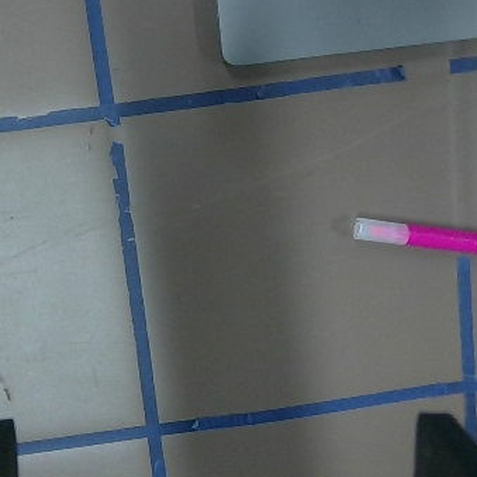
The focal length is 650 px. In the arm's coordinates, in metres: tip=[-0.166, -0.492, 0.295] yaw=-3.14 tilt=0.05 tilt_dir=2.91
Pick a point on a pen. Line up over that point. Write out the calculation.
Pen: pixel (443, 237)
Going straight down, the gripper lands at: (161, 224)
Error right in the image ~ 0.200 m
Error up in the image ~ -0.012 m
Image right, in the arm's axes = (cos(yaw), sin(yaw)) = (cos(-3.14), sin(-3.14)) = (-1.000, -0.002)
Image up, in the arm's axes = (-sin(yaw), cos(yaw)) = (0.002, -1.000)
Move = error right * image right + error up * image up = 0.200 * (-1.000, -0.002) + (-0.012) * (0.002, -1.000) = (-0.200, 0.012) m
New position = tip + move = (-0.166, -0.492) + (-0.200, 0.012) = (-0.366, -0.480) m
Length of the move = sqrt((-0.200)**2 + 0.012**2) = 0.200 m
Lined up before moving (within 0.02 m)? 0.200 >= 0.02, so no
